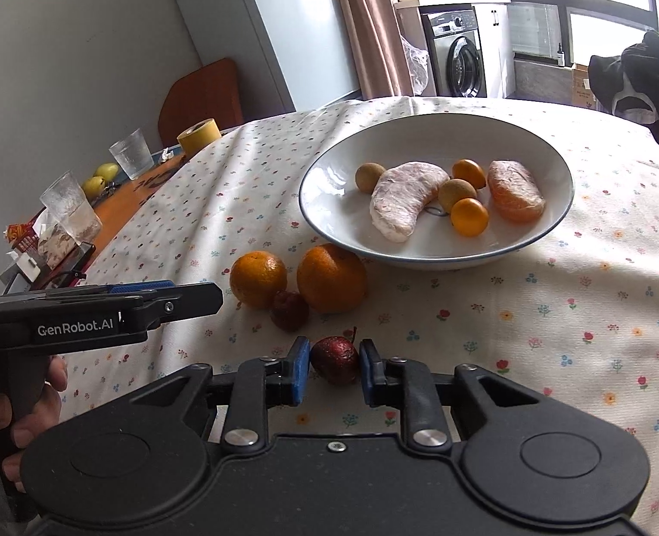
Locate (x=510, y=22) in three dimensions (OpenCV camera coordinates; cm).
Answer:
(146.7, -201.9, 172.6)

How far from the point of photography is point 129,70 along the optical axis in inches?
37.14

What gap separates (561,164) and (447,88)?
1.622 meters

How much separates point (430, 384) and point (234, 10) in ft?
3.887

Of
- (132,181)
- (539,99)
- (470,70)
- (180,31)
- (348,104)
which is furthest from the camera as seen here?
(539,99)

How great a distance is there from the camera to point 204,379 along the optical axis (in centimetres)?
8.2

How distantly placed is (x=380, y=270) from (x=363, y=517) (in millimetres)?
181

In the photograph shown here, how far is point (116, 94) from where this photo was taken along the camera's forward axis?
0.951 m

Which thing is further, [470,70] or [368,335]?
[470,70]

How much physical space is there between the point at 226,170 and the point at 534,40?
2.819m

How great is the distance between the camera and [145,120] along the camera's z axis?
109.7 cm

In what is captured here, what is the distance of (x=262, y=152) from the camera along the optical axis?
0.441 m

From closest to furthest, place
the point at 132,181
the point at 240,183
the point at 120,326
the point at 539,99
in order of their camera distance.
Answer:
1. the point at 120,326
2. the point at 240,183
3. the point at 132,181
4. the point at 539,99

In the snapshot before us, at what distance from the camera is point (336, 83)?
1048 mm

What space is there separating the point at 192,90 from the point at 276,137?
0.888 meters

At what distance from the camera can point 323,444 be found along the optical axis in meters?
0.056

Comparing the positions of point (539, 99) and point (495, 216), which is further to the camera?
point (539, 99)

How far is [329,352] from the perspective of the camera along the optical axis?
0.128 metres

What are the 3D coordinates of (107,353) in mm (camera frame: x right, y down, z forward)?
(-204, 78, 235)

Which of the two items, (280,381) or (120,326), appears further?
(120,326)

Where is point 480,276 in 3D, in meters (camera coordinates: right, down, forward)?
(0.095, 0.005, 0.185)

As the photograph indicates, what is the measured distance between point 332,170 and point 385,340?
0.163 meters

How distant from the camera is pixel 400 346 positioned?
6.71 inches
